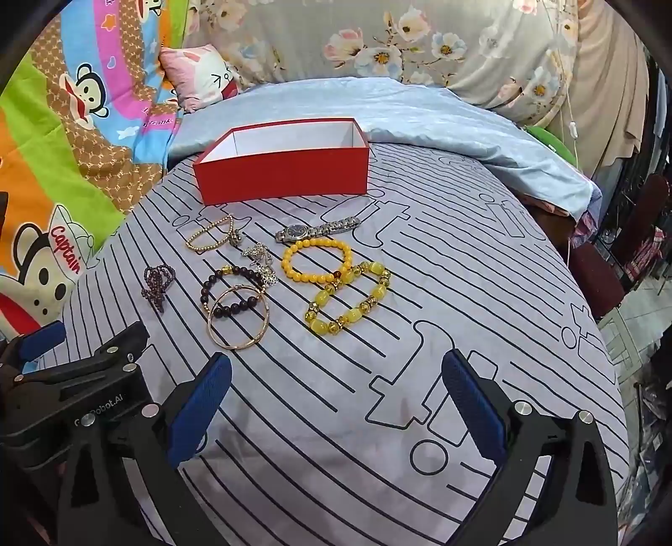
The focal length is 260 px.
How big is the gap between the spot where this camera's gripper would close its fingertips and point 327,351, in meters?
0.059

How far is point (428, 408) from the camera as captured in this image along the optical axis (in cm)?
15.3

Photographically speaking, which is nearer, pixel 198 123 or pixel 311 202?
pixel 311 202

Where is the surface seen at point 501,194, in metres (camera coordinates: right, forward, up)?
(0.273, 0.352, 0.146)

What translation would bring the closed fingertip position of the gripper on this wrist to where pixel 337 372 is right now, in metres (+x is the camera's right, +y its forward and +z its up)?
(-0.001, 0.045, -0.026)

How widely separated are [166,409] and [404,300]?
192 millimetres

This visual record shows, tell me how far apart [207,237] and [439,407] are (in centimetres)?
28.6

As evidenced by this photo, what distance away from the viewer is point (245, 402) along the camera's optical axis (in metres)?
0.157

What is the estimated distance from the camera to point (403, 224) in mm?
284

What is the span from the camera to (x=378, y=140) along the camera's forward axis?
463 mm

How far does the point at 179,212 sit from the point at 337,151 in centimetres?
23.6

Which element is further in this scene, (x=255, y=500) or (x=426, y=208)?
(x=426, y=208)

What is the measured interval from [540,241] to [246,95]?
114.7 centimetres

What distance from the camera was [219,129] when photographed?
479 mm

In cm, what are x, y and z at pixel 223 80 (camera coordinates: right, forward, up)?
(-48.2, 77.4, 85.5)

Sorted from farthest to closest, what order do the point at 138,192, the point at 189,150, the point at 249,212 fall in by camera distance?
the point at 189,150
the point at 138,192
the point at 249,212

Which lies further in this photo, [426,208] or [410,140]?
[410,140]

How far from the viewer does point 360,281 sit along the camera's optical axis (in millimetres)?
232

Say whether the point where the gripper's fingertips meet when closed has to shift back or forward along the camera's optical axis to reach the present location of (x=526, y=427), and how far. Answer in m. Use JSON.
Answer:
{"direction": "back", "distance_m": 0.077}

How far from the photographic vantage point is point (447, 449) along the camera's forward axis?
0.437 ft

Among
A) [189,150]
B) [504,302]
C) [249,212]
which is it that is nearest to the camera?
[504,302]

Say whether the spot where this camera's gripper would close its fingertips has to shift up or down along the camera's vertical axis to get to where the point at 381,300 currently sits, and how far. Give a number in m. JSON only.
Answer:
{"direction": "up", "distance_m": 0.021}

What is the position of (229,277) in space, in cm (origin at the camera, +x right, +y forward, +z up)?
(-10.3, 23.5, 0.5)

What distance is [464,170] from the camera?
1.309 ft

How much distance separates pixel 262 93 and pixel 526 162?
985 millimetres

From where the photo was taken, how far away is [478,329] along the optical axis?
19.4 centimetres

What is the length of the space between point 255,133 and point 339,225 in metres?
0.291
